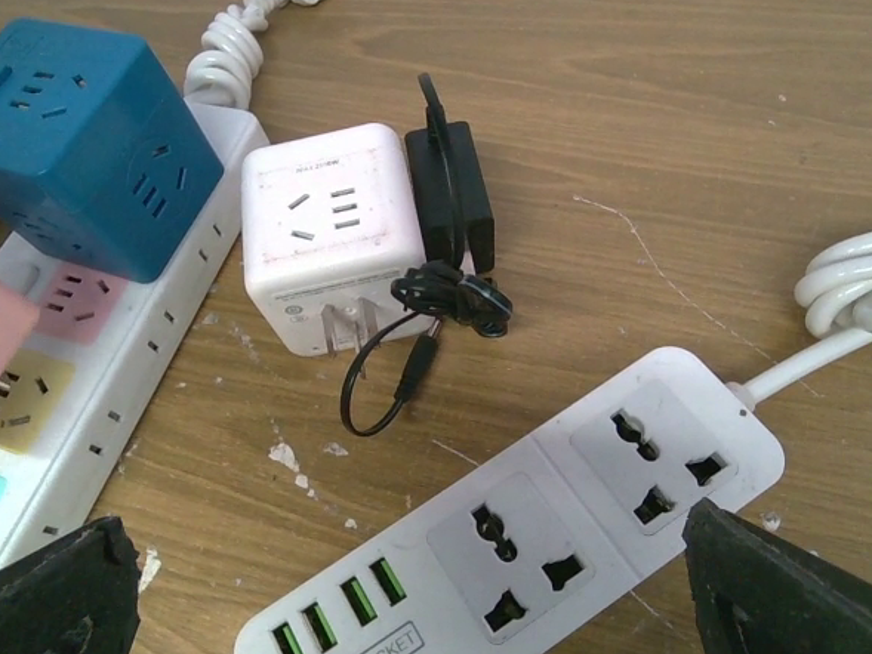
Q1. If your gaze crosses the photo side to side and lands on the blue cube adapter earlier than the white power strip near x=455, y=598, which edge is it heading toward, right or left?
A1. right

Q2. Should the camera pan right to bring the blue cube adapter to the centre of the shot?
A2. no

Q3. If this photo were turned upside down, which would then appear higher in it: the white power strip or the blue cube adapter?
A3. the white power strip

